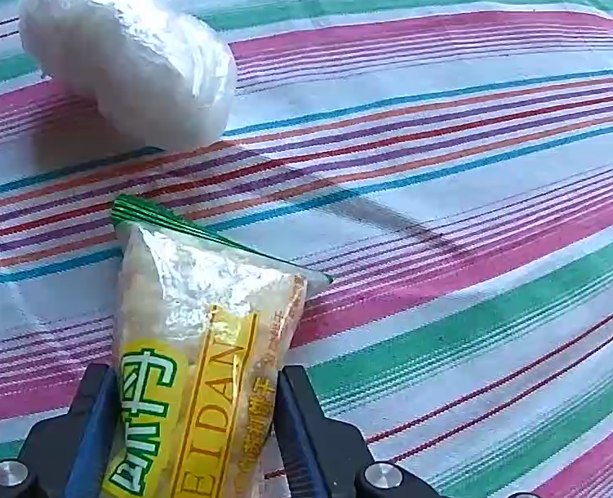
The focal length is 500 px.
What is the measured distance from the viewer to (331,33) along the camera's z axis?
0.19 metres

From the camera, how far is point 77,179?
14.3 cm

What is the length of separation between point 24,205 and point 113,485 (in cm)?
9.1

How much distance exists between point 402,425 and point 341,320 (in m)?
0.04

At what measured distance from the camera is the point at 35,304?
12.7 cm

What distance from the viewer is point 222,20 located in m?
0.18

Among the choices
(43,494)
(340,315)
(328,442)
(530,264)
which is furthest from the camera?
(530,264)

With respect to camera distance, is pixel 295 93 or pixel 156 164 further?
pixel 295 93

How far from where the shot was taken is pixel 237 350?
11.0 centimetres

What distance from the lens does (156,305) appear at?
4.22 inches

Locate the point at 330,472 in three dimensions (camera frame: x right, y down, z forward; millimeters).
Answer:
(6, 38, 81)

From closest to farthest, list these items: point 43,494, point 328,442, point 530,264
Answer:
point 43,494 → point 328,442 → point 530,264

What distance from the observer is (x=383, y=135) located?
17.3 centimetres

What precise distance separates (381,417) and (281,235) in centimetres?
6.1

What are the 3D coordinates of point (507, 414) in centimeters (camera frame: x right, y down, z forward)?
(6.6, 5.1, 14.6)

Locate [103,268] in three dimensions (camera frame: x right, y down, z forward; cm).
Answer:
(-5.8, 0.6, 13.5)

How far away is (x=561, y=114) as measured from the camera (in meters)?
0.20

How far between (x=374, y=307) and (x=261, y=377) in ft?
0.16

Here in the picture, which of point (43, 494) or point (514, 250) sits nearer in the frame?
point (43, 494)

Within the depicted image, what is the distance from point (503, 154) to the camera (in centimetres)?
18.3

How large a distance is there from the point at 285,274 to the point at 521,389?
0.298 feet

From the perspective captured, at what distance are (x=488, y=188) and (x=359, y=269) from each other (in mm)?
63

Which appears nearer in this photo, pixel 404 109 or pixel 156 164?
pixel 156 164
